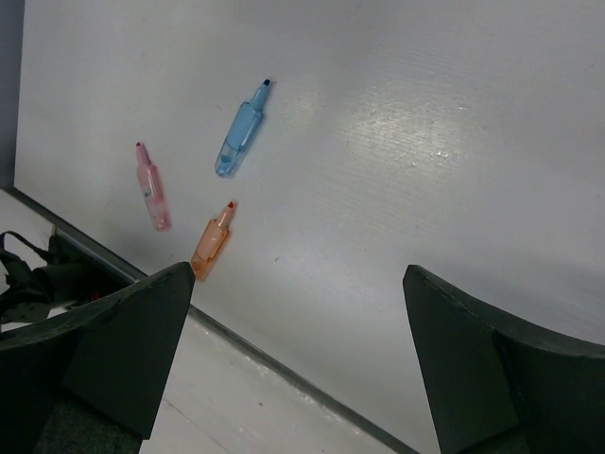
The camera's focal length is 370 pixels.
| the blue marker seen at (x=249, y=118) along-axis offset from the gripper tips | 24.1 centimetres |
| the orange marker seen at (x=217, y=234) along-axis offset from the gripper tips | 17.7 centimetres |
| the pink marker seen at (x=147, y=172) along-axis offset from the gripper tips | 26.4 centimetres |
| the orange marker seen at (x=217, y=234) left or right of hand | left |
